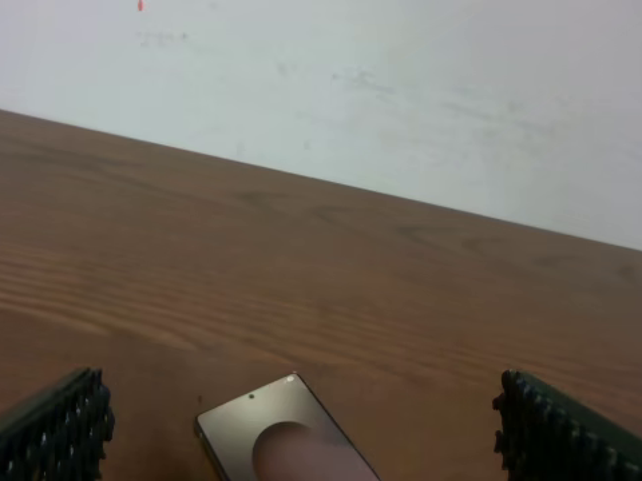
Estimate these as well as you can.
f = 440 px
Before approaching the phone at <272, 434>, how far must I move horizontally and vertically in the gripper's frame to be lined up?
1.0 in to the left, 5.7 in down.
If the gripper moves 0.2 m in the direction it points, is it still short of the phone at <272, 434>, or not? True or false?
False.
